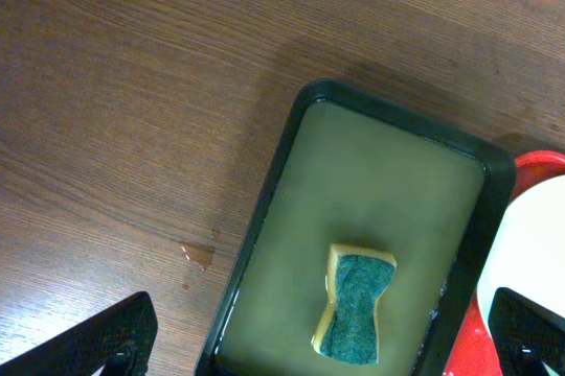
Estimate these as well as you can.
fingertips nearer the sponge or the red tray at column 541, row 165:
sponge
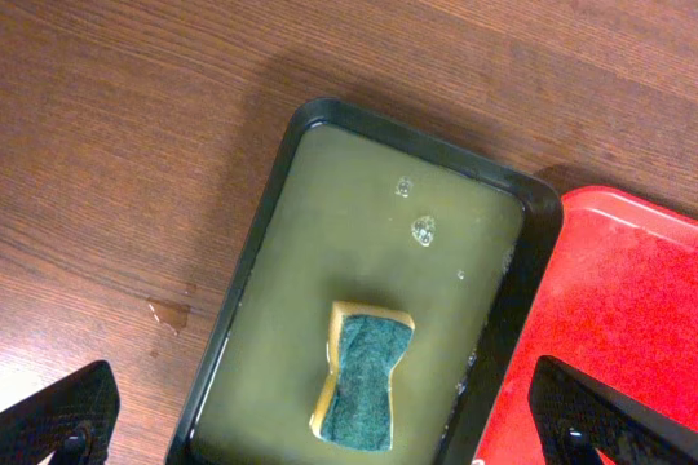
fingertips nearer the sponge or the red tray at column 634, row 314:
sponge
